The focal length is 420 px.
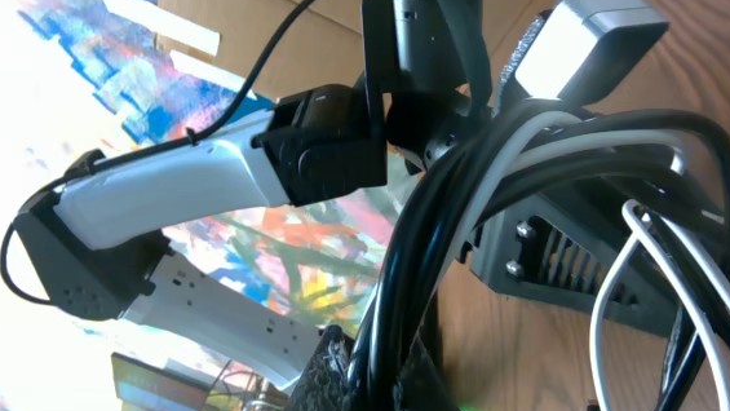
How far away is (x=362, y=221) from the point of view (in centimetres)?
114.1

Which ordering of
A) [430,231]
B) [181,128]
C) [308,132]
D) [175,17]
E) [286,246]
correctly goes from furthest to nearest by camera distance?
[286,246], [181,128], [175,17], [308,132], [430,231]

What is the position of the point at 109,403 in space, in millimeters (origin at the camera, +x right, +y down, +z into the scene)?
(-1355, 1051, 2186)

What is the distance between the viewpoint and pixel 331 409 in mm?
64

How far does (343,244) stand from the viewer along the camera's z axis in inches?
47.79

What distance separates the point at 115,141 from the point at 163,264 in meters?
0.795

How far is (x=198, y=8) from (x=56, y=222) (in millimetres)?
622

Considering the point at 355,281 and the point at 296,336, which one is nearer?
the point at 296,336

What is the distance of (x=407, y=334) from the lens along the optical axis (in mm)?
78

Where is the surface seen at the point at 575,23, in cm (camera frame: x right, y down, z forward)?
(7.7, -6.7, 15.4)

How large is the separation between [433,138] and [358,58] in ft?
2.026

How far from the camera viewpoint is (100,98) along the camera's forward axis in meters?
0.951

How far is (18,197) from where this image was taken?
1198mm

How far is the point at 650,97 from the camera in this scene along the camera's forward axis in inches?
14.94

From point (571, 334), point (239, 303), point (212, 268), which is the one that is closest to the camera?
point (571, 334)

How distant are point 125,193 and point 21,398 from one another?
2.850 meters

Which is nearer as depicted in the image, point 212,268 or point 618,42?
point 618,42

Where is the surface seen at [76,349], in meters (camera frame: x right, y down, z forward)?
(-1.294, 0.647, 1.850)

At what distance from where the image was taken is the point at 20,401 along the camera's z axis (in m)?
2.308

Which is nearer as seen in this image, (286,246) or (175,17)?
(175,17)

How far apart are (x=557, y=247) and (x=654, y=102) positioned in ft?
0.949

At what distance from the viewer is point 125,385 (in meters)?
1.814

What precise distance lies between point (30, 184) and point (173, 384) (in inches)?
39.97
